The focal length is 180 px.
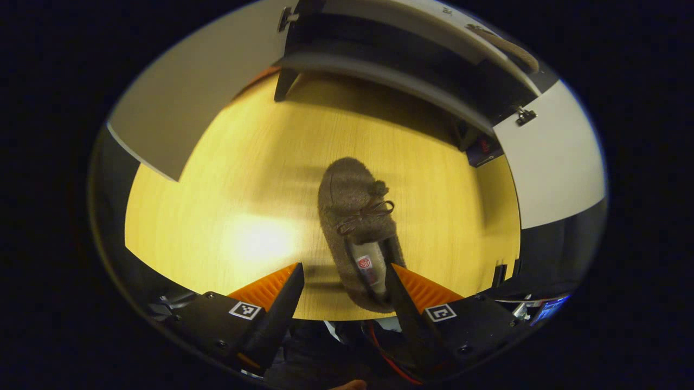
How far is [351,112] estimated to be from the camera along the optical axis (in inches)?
12.60

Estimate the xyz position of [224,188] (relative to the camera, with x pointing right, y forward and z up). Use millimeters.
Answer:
(-195, 221, 21)

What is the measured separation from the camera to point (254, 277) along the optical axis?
19.9cm

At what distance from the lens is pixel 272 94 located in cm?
29.1

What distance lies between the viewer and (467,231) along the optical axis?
318 millimetres

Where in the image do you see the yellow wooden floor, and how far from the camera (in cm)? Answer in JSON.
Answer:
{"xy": [227, 206], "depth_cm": 21.6}

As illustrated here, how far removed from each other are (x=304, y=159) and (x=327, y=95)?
201 mm

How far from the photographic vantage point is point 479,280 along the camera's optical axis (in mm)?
296

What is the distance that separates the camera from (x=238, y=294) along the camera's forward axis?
0.084m

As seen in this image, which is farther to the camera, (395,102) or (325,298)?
(395,102)

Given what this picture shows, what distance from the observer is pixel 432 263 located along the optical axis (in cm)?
27.2

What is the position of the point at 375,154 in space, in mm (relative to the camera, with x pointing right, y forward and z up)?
(48, 301, 94)

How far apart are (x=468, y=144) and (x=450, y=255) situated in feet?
1.072

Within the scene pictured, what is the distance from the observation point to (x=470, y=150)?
1.230 feet

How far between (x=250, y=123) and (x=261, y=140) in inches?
2.30

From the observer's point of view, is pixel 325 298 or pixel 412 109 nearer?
pixel 325 298

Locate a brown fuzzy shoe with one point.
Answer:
(355, 217)

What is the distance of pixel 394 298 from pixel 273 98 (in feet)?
1.411

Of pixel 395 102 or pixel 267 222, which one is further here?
pixel 395 102
